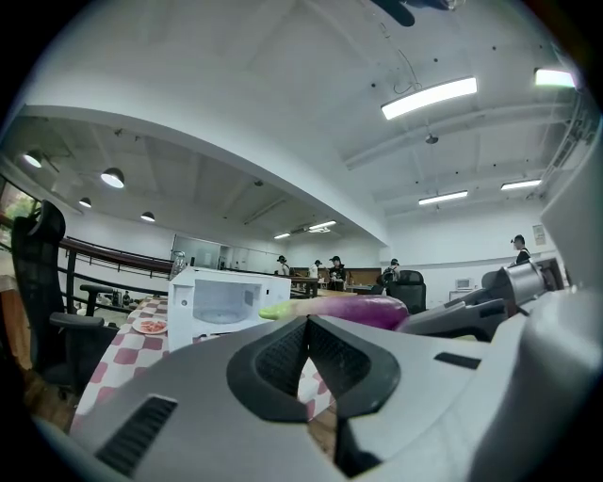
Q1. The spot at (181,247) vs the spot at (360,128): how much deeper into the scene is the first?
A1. 201 cm

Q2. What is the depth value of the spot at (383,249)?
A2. 431 cm

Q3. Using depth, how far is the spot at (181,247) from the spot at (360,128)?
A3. 609 cm

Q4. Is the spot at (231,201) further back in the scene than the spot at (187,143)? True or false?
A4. True

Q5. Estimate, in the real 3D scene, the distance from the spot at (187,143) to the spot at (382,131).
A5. 299 cm

